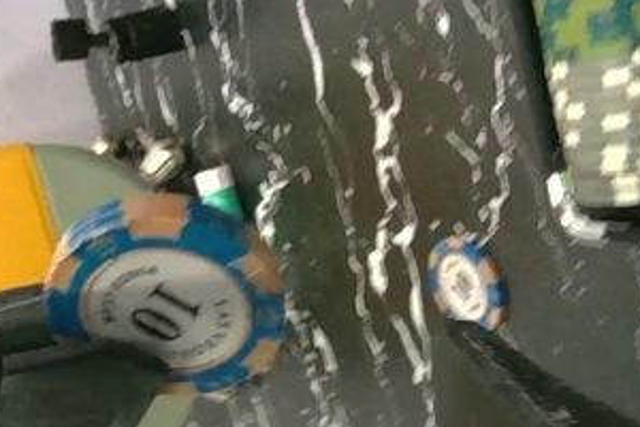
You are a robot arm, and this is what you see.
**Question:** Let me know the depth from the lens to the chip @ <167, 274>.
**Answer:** 5.7 in

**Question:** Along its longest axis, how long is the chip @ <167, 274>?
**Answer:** 1.5 in

